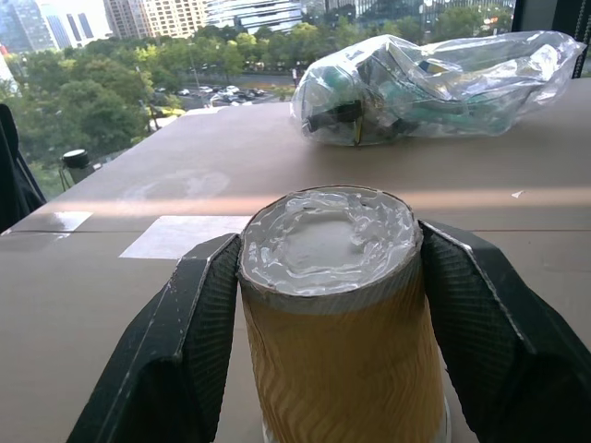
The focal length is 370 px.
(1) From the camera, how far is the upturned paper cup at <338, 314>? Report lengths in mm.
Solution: 82
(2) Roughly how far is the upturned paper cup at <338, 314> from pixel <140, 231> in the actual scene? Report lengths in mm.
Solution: 281
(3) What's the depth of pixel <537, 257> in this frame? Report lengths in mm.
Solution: 221
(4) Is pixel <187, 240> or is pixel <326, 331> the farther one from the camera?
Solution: pixel <187, 240>
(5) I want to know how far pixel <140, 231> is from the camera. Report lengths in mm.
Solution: 321
